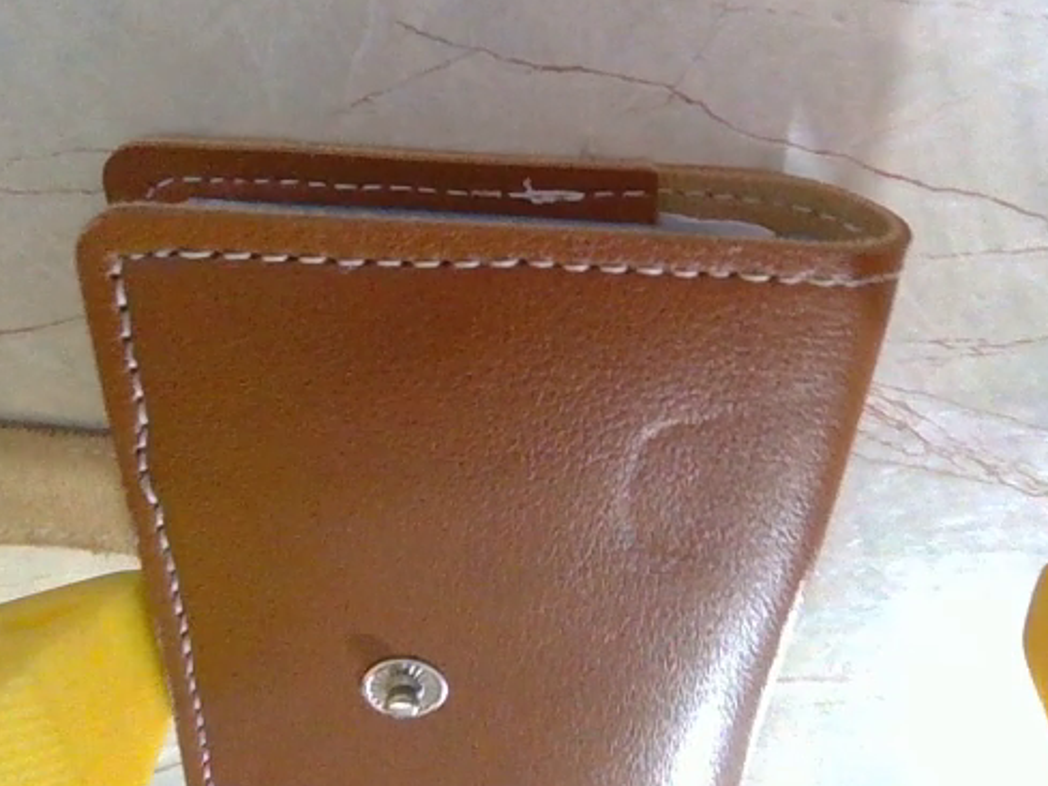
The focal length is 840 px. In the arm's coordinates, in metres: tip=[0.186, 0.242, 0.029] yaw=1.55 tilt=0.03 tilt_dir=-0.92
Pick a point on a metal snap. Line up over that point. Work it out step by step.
Metal snap: pixel (406, 688)
Where the gripper would land: (603, 611)
Error right in the picture ≈ -0.022 m
Error up in the picture ≈ -0.007 m
Picture right, in the arm's axes = (cos(yaw), sin(yaw)) = (cos(1.55), sin(1.55)) = (0.021, 1.000)
Picture up, in the arm's axes = (-sin(yaw), cos(yaw)) = (-1.000, 0.021)
Move = error right × picture right + error up × picture up = -0.022 × (0.021, 1.000) + (-0.007) × (-1.000, 0.021) = (0.007, -0.022) m
Goal = tip + move = (0.186, 0.242) + (0.007, -0.022) = (0.193, 0.220) m
Length of the move = √(0.007² + (-0.022)²) = 0.023 m
Lined up before the move (within 0.02 m)? 0.023 ≥ 0.02, so no
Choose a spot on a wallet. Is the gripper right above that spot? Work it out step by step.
Wallet: pixel (493, 420)
Where the gripper would land: (603, 611)
Error right in the picture ≈ -0.010 m
Error up in the picture ≈ 0.029 m
Picture right, in the arm's axes = (cos(yaw), sin(yaw)) = (cos(1.55), sin(1.55)) = (0.021, 1.000)
Picture up, in the arm's axes = (-sin(yaw), cos(yaw)) = (-1.000, 0.021)
Move = error right × picture right + error up × picture up = -0.010 × (0.021, 1.000) + 0.029 × (-1.000, 0.021) = (-0.029, -0.009) m
Goal = tip + move = (0.186, 0.242) + (-0.029, -0.009) = (0.157, 0.233) m
Length of the move = √((-0.029)² + (-0.009)²) = 0.030 m
Lined up (within 0.02 m)? 0.030 ≥ 0.02, so no
